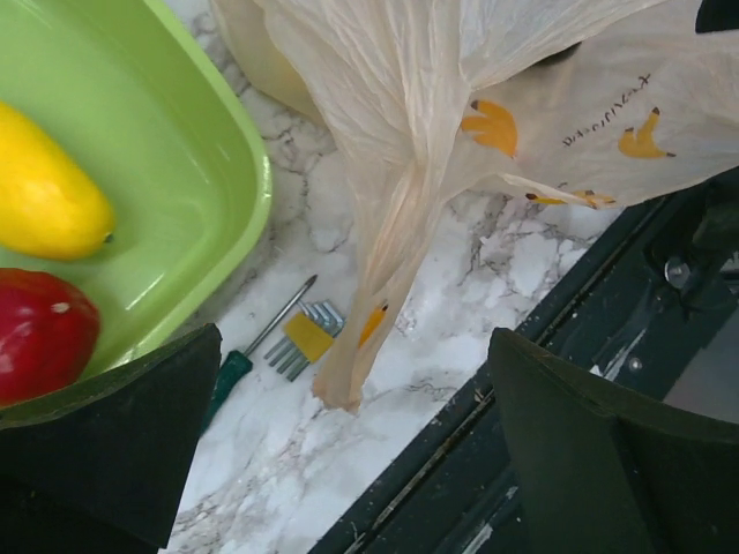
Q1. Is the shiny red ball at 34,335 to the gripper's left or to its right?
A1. left

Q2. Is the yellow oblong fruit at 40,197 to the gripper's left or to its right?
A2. left

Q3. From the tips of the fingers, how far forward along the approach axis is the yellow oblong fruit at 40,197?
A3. around 4.0 inches

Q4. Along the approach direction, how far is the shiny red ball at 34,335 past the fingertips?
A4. around 1.4 inches

